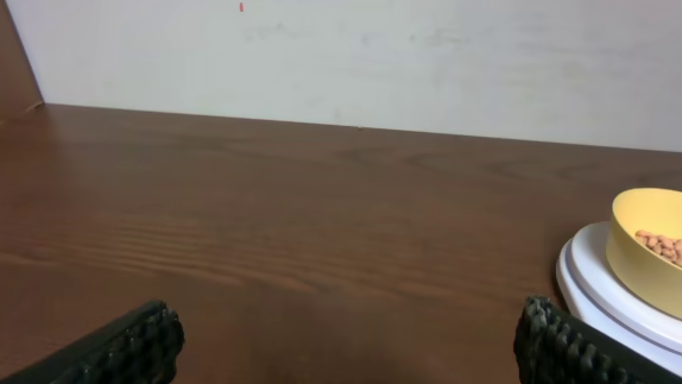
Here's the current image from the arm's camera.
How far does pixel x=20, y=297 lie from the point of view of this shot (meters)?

Pixel x=20, y=297 sits about 0.308 meters away.

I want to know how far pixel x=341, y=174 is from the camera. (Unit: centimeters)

Maybe 48.9 centimeters.

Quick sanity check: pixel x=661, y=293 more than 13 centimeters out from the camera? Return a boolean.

True

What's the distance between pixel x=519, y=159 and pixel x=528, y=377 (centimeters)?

I'd say 50.8 centimeters.

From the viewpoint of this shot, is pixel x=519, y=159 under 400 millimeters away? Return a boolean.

False

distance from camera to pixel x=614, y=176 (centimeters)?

The depth is 51.3 centimeters.

